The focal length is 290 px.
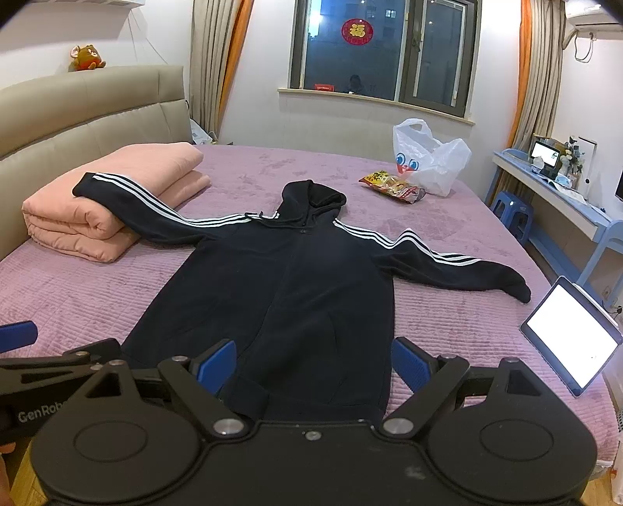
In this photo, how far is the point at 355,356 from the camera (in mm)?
473

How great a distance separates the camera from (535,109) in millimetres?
1556

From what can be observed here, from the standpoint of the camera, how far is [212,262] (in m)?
0.678

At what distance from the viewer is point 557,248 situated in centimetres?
159.9

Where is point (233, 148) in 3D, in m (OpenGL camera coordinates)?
(-0.502, 0.783, -1.677)

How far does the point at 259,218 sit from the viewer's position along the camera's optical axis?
33.88 inches

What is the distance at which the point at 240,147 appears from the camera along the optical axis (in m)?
1.714

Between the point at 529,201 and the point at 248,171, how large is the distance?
2.251m

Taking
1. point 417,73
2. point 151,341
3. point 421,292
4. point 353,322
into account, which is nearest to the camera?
point 151,341

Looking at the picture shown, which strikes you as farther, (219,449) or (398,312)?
(398,312)

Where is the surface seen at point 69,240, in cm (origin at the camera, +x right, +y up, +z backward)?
(-73.7, 9.5, -64.4)

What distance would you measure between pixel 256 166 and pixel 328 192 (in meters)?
0.542

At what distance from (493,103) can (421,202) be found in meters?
1.598

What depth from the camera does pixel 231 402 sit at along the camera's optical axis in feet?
1.220

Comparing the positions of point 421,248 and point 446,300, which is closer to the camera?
point 446,300

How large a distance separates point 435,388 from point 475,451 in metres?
0.028

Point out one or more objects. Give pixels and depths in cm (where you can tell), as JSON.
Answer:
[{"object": "white plastic bag", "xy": [428, 160], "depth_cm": 131.6}, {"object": "lit tablet", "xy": [572, 335]}, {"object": "snack packet", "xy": [393, 187], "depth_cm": 112.7}, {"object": "blue desk", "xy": [557, 199], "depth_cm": 112.3}]

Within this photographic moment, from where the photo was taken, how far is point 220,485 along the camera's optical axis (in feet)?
0.129
